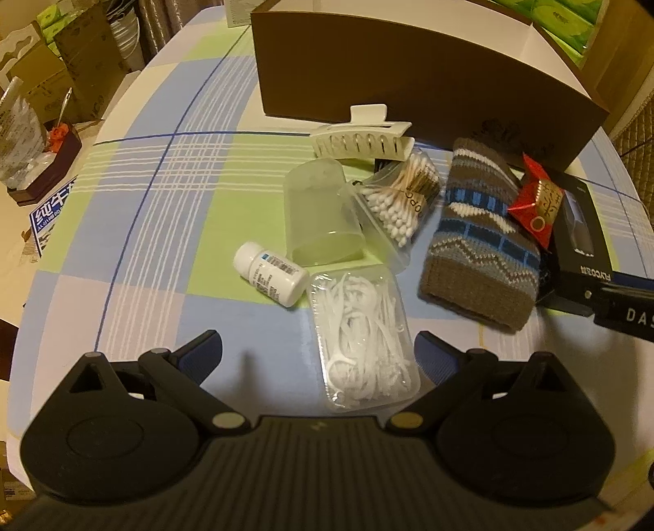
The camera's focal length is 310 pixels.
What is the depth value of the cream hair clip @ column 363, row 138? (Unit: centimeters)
From the viewpoint of this photo, the cream hair clip @ column 363, row 138 is 23.3 centimeters away.
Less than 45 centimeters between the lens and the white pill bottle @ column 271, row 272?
yes
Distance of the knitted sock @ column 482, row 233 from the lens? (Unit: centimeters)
In this image, the depth of the knitted sock @ column 482, row 233 is roughly 19.2 centimeters.
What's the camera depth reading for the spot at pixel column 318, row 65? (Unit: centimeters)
In camera coordinates, the spot at pixel column 318, row 65 has a depth of 22.4 centimeters.
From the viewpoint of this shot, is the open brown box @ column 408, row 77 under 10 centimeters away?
no
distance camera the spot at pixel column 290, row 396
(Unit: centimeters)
The spot at pixel column 290, row 396 appears at a camera distance of 17.9 centimeters.
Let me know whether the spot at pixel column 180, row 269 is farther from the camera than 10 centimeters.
yes
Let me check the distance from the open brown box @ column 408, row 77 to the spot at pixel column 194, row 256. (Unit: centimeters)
Measured point to point, the open brown box @ column 408, row 77 and the spot at pixel column 194, row 256 are 23.0 centimeters apart.
